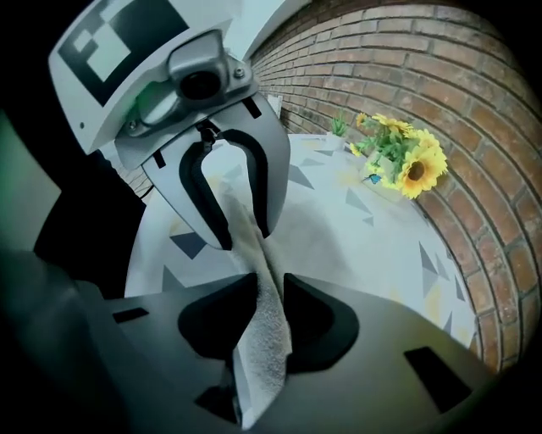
[INFO] depth order the surface at 296,215 vs the surface at 290,169 - farther: The surface at 290,169
[INFO] est. distance the surface at 296,215 to the surface at 315,219: 3.0 centimeters
[INFO] estimated depth of the surface at 288,165: 9.3 centimeters
[INFO] camera-to-surface at 318,239 distance: 17.0 centimeters
[INFO] which nearer the surface at 329,158 vs the surface at 315,219: The surface at 315,219
[INFO] the surface at 217,259 distance to camera: 14.6 centimeters
